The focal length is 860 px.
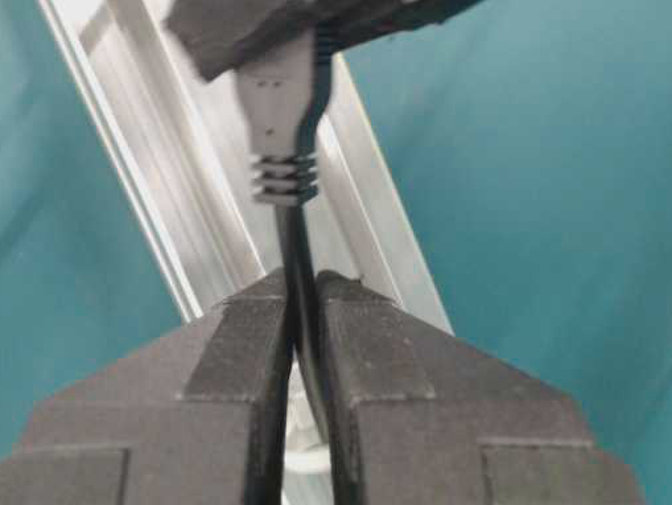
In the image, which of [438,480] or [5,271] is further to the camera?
[5,271]

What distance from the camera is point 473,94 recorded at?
0.831 feet

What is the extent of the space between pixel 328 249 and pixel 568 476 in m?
0.142

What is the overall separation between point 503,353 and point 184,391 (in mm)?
183

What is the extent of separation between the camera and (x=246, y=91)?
0.153m

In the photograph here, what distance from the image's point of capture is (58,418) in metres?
0.081

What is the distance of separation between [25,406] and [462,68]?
0.152 m

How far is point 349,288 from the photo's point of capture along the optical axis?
141mm

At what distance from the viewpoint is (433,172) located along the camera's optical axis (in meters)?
0.250

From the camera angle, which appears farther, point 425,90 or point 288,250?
point 425,90

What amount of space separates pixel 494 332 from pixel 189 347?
6.56 inches

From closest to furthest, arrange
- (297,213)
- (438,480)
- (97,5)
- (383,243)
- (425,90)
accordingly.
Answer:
1. (438,480)
2. (297,213)
3. (97,5)
4. (383,243)
5. (425,90)

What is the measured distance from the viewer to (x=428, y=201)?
251mm

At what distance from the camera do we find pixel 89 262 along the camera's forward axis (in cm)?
21.7

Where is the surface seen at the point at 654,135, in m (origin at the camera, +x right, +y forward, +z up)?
(0.100, 0.275, 0.037)

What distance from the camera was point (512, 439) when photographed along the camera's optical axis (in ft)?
0.263

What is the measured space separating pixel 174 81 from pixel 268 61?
59 millimetres

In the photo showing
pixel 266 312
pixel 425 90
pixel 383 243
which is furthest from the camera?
pixel 425 90

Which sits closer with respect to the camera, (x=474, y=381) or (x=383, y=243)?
(x=474, y=381)

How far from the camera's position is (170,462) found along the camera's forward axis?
0.248 ft

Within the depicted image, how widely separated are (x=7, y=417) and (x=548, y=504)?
6.77 inches

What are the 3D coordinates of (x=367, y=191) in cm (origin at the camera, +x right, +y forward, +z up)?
(0.8, 21.5, 1.5)

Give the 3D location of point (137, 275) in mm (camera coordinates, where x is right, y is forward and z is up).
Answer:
(-51, 221, -6)
